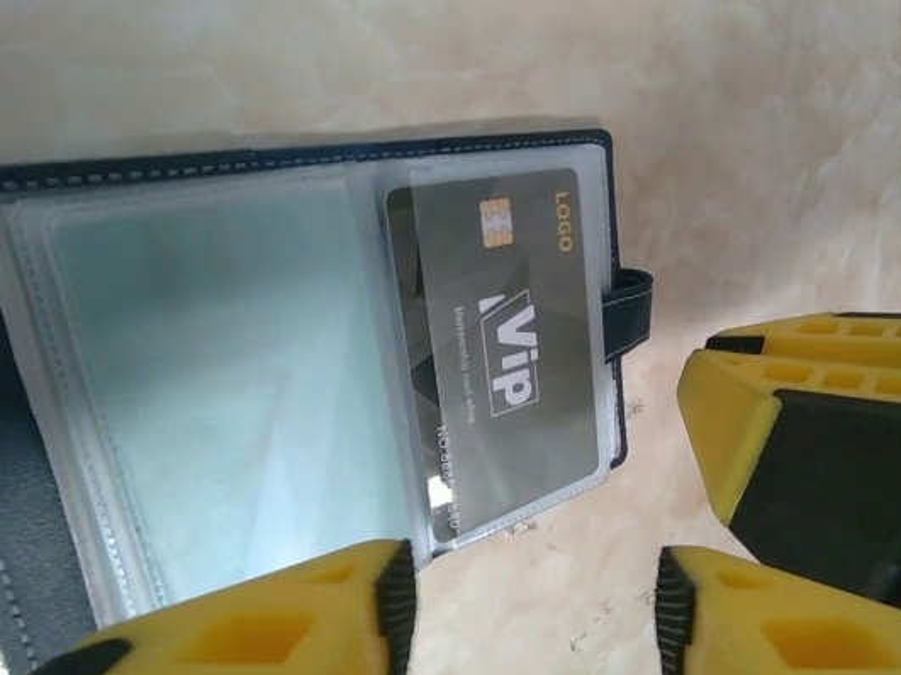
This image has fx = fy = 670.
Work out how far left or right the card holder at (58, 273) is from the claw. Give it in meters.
0.078 meters to the left, more or less.
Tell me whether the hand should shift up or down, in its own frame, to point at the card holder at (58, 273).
The gripper should go up.
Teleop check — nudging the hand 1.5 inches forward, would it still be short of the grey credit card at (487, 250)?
yes
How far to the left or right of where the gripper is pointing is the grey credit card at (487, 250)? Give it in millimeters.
12 millimeters to the left, approximately.
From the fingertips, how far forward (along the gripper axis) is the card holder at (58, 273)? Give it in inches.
Looks like 1.2 inches.
